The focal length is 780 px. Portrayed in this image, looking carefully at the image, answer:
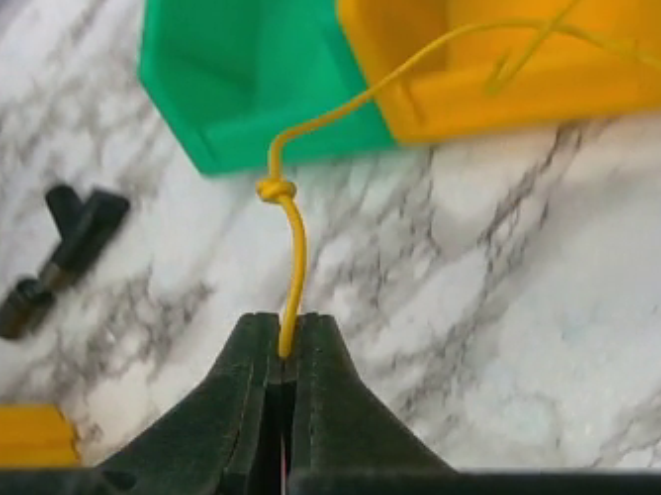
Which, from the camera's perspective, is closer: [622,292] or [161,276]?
[622,292]

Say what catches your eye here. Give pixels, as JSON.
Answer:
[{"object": "thin yellow wire", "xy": [276, 189]}]

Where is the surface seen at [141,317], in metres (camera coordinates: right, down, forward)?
(-0.114, 0.042, 0.469)

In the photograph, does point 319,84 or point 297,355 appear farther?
point 319,84

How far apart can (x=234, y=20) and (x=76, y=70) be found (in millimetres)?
184

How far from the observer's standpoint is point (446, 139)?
0.362 m

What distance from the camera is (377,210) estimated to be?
379 mm

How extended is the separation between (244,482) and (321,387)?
3.1 cm

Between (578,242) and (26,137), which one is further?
(26,137)

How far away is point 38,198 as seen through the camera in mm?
554

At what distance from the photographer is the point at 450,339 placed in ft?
1.132

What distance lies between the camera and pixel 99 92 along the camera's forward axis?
20.94 inches

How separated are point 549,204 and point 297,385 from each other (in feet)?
0.804

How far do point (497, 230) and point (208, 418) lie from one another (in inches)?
10.34

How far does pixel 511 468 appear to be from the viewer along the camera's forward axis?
1.048 feet

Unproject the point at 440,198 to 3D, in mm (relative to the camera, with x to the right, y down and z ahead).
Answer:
(51, -22, 359)

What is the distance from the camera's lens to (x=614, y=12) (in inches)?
12.64

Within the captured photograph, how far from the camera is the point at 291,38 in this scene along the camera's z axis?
1.394ft
